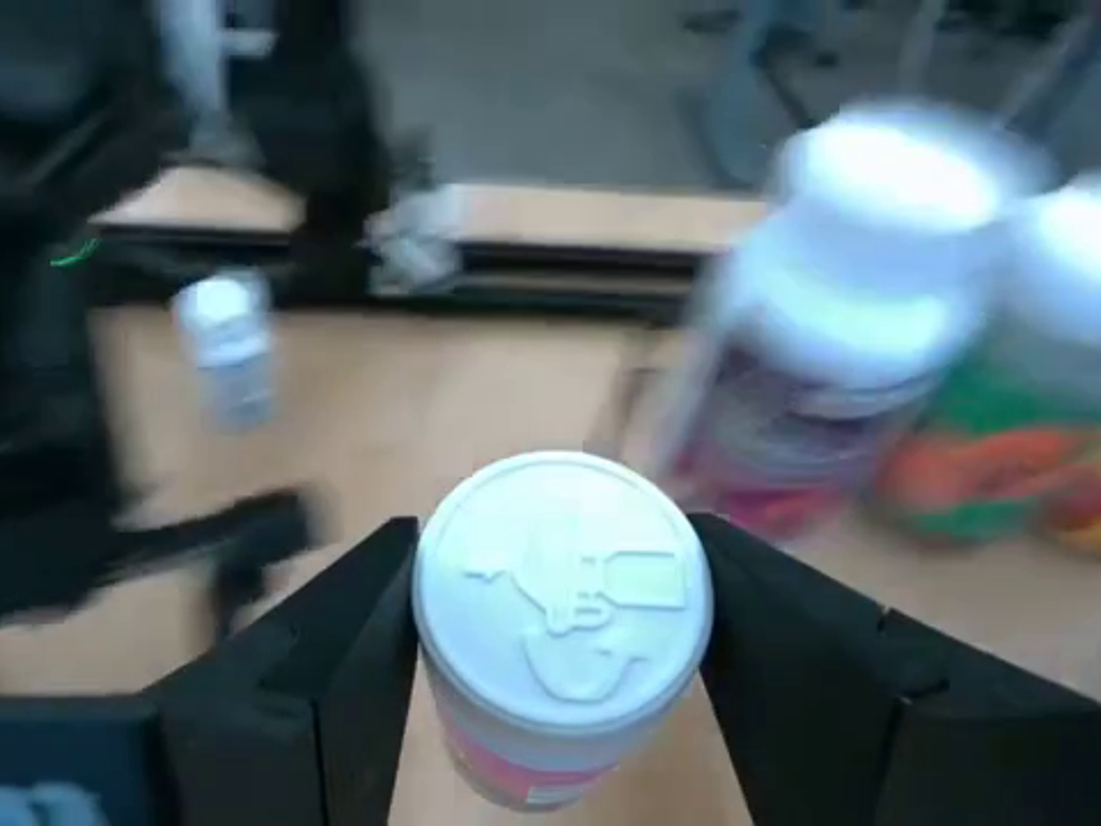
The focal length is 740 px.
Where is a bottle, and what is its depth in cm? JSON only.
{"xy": [842, 301], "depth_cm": 18.5}
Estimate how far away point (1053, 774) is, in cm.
4.5
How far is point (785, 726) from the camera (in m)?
0.075
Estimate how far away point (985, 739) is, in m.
0.050
